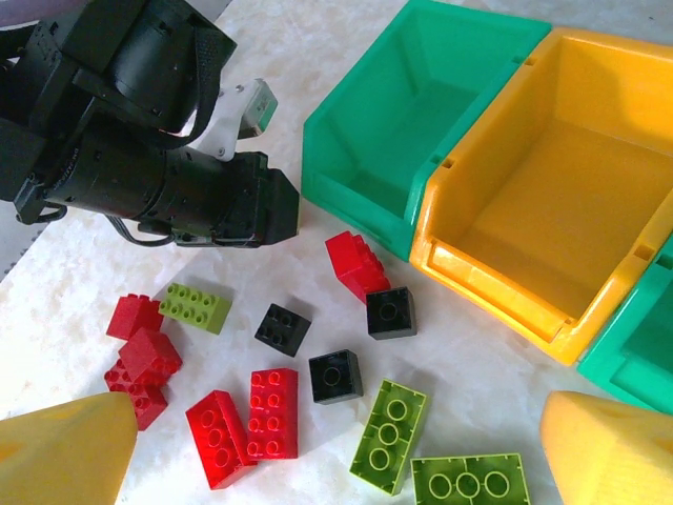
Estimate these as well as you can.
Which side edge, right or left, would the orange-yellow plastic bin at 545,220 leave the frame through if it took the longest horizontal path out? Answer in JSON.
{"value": "left"}
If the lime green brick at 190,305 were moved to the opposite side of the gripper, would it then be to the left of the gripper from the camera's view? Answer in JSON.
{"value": "no"}
